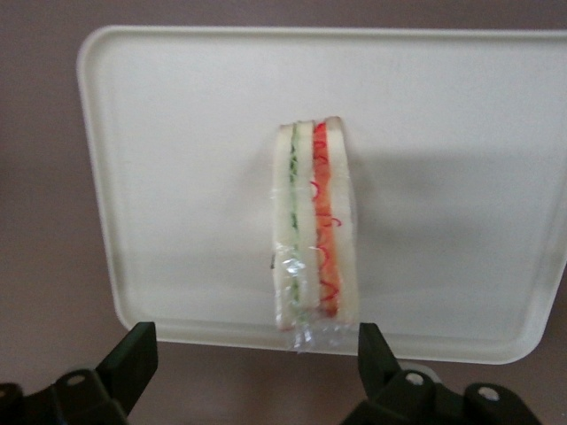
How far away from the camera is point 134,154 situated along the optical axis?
0.28m

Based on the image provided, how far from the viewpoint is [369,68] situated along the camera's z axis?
0.24m

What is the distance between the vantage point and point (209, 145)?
0.889 feet

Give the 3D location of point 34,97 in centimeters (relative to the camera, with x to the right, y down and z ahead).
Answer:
(-19.9, -9.5, 27.1)

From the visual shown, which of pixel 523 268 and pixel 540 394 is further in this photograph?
pixel 540 394

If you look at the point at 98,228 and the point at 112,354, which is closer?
the point at 112,354

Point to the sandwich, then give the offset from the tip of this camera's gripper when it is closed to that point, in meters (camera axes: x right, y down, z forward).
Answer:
(314, 221), offset (0.029, -0.050, 0.031)

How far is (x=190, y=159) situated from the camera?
27.6 centimetres

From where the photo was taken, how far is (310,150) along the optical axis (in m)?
0.22

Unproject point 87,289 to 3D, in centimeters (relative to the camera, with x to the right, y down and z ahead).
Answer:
(-19.1, 6.9, 32.8)

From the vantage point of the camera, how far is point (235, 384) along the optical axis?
352mm

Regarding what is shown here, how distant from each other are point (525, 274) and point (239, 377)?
0.28 metres

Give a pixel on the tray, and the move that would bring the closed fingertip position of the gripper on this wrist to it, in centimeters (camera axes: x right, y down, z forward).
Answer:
[177, 178], offset (-7.7, -8.4, 11.8)

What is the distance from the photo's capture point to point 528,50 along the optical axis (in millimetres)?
232

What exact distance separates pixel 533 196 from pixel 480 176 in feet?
0.15

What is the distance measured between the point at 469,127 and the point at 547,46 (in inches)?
2.64

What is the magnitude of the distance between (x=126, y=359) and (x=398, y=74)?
0.781 ft

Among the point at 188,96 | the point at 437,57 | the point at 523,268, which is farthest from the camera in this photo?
the point at 523,268

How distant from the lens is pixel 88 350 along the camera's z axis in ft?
1.16
